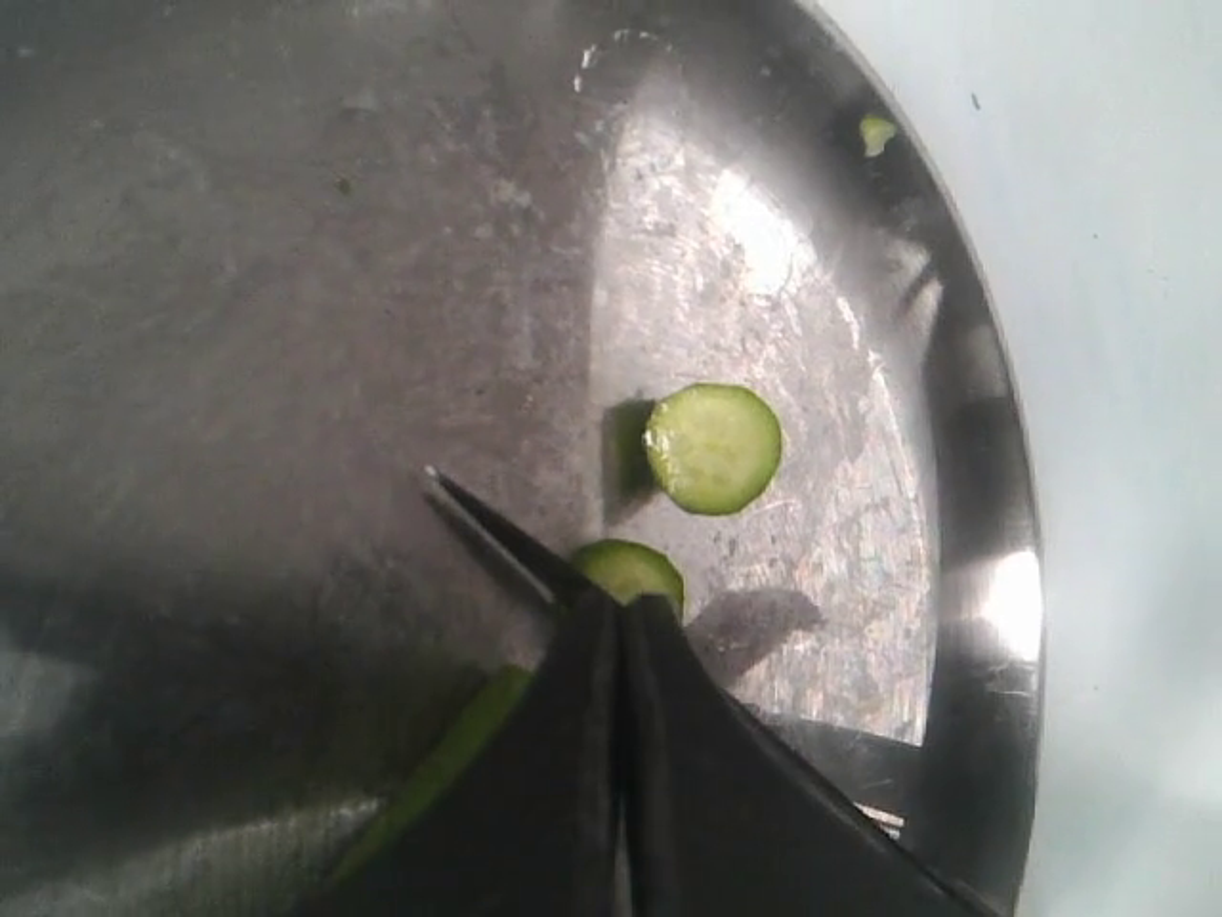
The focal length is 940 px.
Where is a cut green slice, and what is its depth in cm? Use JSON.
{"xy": [711, 434], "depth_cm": 16.0}
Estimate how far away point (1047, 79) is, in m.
0.284
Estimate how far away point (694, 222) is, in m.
0.180
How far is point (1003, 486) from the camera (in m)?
0.232
